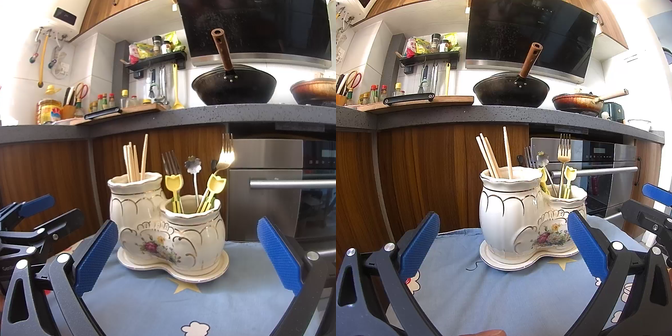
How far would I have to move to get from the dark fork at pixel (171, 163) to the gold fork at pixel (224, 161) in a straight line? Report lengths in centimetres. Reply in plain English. Roughly 8.3 cm in a straight line.
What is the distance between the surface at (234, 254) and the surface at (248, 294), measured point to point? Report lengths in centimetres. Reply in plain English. Approximately 9.3 cm.
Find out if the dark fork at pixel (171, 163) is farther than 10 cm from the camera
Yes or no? yes
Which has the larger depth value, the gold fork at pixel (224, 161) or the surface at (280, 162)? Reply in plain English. Probably the surface at (280, 162).
